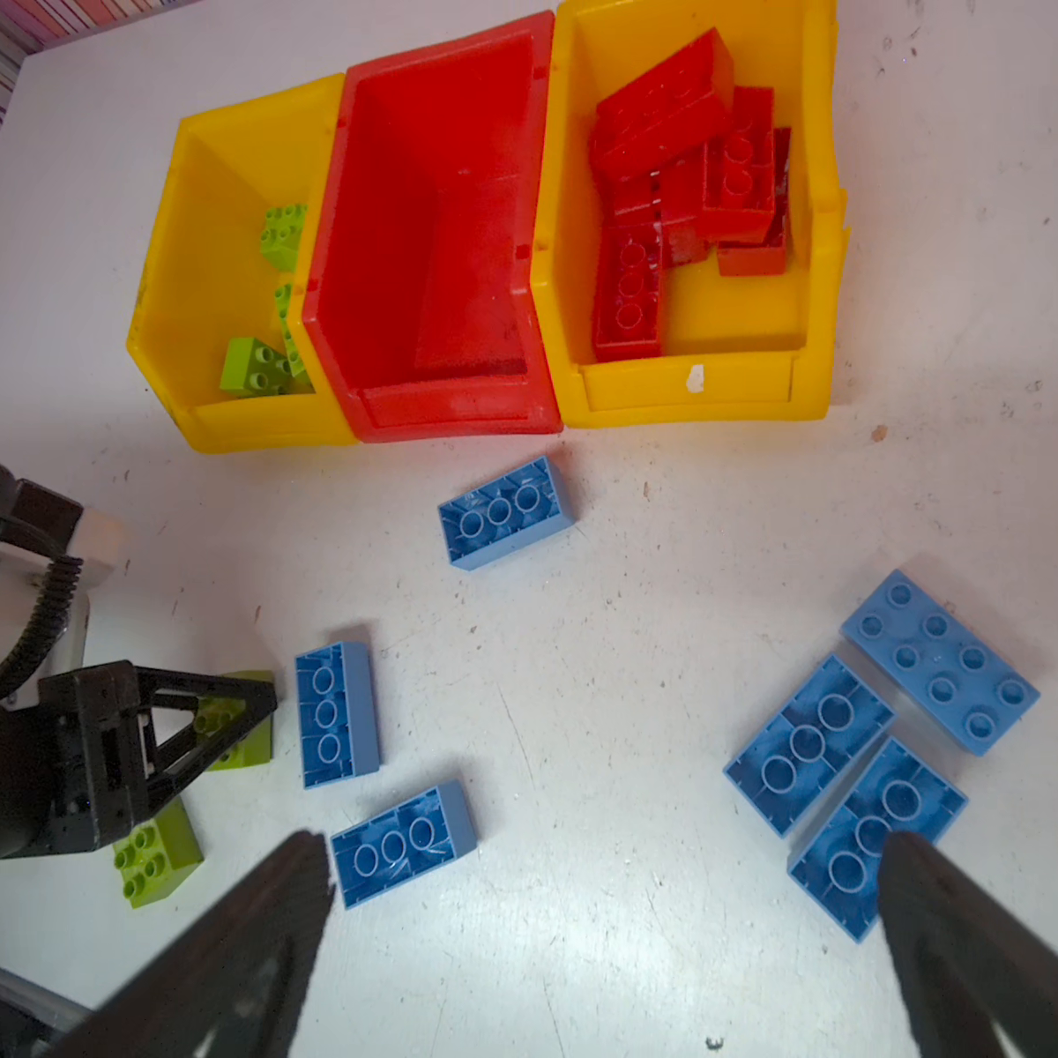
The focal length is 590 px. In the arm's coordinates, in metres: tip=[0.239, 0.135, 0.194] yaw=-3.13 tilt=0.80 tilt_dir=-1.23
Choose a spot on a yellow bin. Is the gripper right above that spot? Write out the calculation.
Yellow bin: at (749, 328)
Where the gripper would land: (723, 760)
Offset right in the image ≈ 0.027 m
Offset up in the image ≈ 0.192 m
Image right, in the arm's axes = (cos(yaw), sin(yaw)) = (cos(-3.13), sin(-3.13)) = (-1.000, -0.012)
Image up, in the arm's axes = (-sin(yaw), cos(yaw)) = (0.012, -1.000)
Move = offset right * image right + offset up * image up = 0.027 * (-1.000, -0.012) + 0.192 * (0.012, -1.000) = (-0.025, -0.192) m
Goal = tip + move = (0.239, 0.135) + (-0.025, -0.192) = (0.214, -0.057) m
Distance to move = sqrt((-0.025)^2 + (-0.192)^2) = 0.194 m
Lined up (within 0.02 m)? 0.194 >= 0.02, so no
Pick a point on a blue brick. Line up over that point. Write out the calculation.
Blue brick: at (956, 677)
Where the gripper would land: (723, 760)
Offset right in the image ≈ 0.092 m
Offset up in the image ≈ 0.031 m
Image right, in the arm's axes = (cos(yaw), sin(yaw)) = (cos(-3.13), sin(-3.13)) = (-1.000, -0.012)
Image up, in the arm's axes = (-sin(yaw), cos(yaw)) = (0.012, -1.000)
Move = offset right * image right + offset up * image up = 0.092 * (-1.000, -0.012) + 0.031 * (0.012, -1.000) = (-0.092, -0.032) m
Goal = tip + move = (0.239, 0.135) + (-0.092, -0.032) = (0.147, 0.103) m
Distance to move = sqrt((-0.092)^2 + (-0.032)^2) = 0.097 m
Lined up before the move (within 0.02 m)? 0.097 >= 0.02, so no
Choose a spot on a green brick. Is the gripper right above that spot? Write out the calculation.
Green brick: at (156, 857)
Where the gripper would land: (723, 760)
Offset right in the image ≈ -0.301 m
Offset up in the image ≈ -0.050 m
Image right, in the arm's axes = (cos(yaw), sin(yaw)) = (cos(-3.13), sin(-3.13)) = (-1.000, -0.012)
Image up, in the arm's axes = (-sin(yaw), cos(yaw)) = (0.012, -1.000)
Move = offset right * image right + offset up * image up = -0.301 * (-1.000, -0.012) + (-0.050) * (0.012, -1.000) = (0.300, 0.054) m
Goal = tip + move = (0.239, 0.135) + (0.300, 0.054) = (0.539, 0.189) m
Distance to move = sqrt(0.300^2 + 0.054^2) = 0.305 m
Lined up (within 0.02 m)? 0.305 >= 0.02, so no
